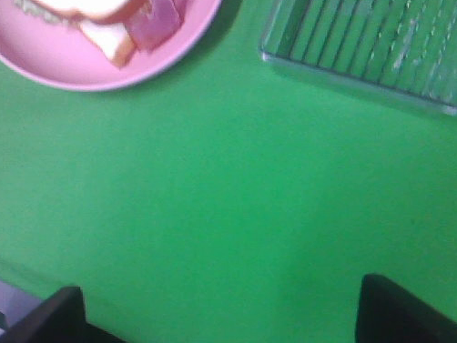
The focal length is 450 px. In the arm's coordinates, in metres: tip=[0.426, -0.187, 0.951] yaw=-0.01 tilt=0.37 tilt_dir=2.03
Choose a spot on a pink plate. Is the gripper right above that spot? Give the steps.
Pink plate: pixel (55, 56)
Going straight down, the gripper lands at: (257, 229)
Error right in the image: about -0.158 m
Error up in the image: about 0.129 m
Image right, in the arm's axes = (cos(yaw), sin(yaw)) = (cos(-0.01), sin(-0.01)) = (1.000, -0.010)
Image up, in the arm's axes = (-sin(yaw), cos(yaw)) = (0.010, 1.000)
Move = error right * image right + error up * image up = -0.158 * (1.000, -0.010) + 0.129 * (0.010, 1.000) = (-0.157, 0.131) m
Goal = tip + move = (0.426, -0.187) + (-0.157, 0.131) = (0.269, -0.056) m
Distance to move = sqrt((-0.157)^2 + 0.131^2) = 0.204 m
Lined up (within 0.02 m)? 0.204 >= 0.02, so no
